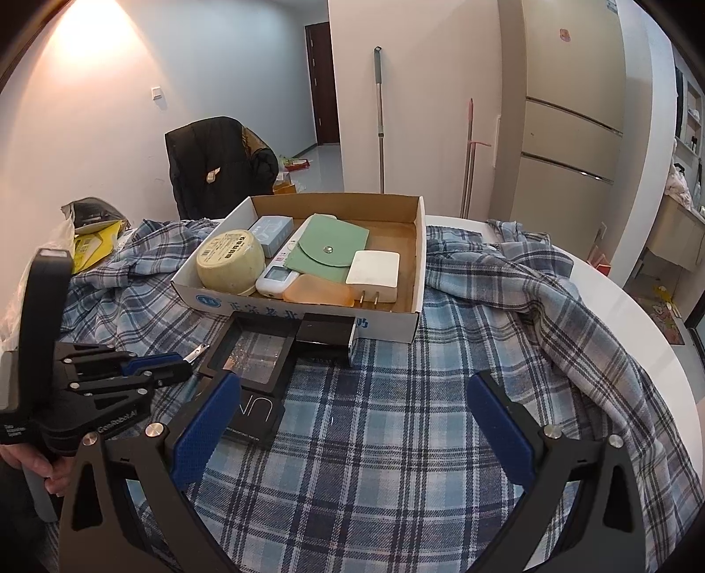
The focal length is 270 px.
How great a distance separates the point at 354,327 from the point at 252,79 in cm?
316.1

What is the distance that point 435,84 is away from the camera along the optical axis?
42.60 inches

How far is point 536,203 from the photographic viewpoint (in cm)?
95.1

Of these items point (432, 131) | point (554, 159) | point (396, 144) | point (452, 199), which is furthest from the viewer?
point (452, 199)

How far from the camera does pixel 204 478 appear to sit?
0.438 feet

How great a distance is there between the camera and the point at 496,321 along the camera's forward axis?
0.717 feet

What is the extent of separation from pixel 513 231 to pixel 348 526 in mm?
362

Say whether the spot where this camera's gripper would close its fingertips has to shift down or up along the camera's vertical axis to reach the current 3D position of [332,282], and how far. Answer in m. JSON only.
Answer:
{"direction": "up", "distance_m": 0.047}

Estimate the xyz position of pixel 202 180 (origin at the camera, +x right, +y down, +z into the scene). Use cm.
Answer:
(-82.2, -62.8, 123.8)

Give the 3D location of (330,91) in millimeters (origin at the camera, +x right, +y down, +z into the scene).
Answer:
(-314, -3065, 3252)

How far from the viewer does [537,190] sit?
91.0 centimetres

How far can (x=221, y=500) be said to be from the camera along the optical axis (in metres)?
0.124

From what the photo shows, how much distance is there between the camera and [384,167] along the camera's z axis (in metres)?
1.496

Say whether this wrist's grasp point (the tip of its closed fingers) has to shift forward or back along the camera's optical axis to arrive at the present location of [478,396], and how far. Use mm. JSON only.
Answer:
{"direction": "back", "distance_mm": 45}

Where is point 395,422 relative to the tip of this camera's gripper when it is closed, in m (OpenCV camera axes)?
(0.028, 0.050, 0.037)

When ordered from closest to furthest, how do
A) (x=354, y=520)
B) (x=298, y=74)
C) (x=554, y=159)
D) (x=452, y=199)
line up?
(x=354, y=520), (x=554, y=159), (x=452, y=199), (x=298, y=74)

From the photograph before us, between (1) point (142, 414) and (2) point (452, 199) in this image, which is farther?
(2) point (452, 199)

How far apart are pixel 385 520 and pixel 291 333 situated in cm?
15.2

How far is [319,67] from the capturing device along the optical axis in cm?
300.0

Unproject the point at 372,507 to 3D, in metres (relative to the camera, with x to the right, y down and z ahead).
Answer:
(0.013, 0.126, 0.124)

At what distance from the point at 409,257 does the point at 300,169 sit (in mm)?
3100

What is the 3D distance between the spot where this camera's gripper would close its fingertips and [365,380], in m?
0.070

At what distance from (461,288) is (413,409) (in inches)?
5.08

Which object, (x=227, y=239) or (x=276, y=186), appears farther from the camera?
(x=276, y=186)

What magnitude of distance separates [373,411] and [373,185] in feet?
5.313

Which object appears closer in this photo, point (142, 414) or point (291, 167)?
point (142, 414)

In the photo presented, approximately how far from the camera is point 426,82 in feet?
3.574
